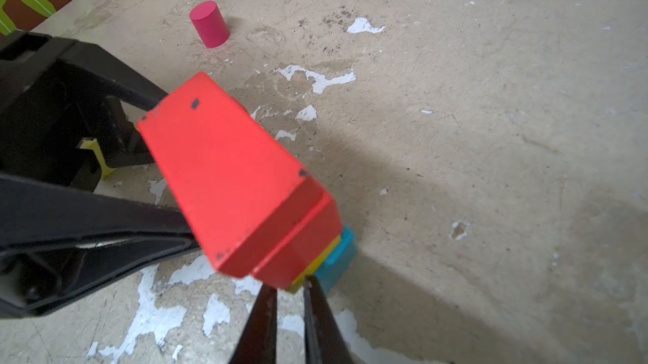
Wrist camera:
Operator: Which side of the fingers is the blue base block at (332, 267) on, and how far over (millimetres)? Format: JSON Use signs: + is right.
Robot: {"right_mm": 20}
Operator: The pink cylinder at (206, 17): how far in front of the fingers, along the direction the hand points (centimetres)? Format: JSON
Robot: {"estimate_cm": 20.9}
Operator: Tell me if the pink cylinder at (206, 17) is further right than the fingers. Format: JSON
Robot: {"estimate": false}
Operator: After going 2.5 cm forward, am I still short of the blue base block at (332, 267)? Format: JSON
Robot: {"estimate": false}
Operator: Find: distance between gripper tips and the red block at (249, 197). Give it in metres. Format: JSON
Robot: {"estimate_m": 0.052}
